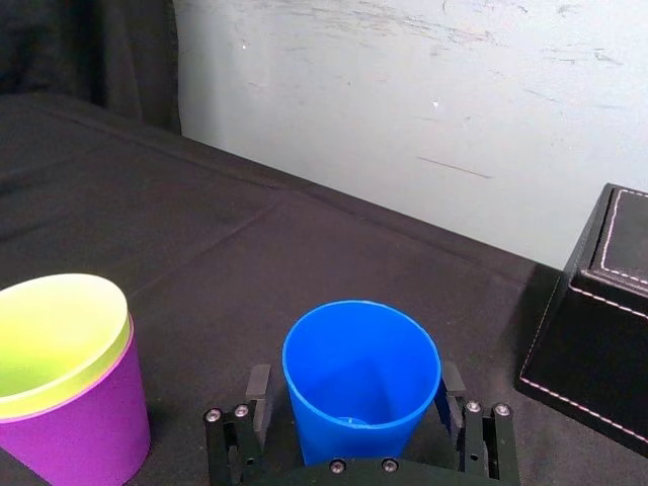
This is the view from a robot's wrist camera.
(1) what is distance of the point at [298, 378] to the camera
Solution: 17.9 cm
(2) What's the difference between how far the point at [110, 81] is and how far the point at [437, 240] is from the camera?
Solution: 37.2 cm
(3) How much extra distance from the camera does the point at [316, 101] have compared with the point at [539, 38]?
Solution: 23.3 cm
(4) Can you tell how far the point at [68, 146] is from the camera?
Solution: 51.2 cm
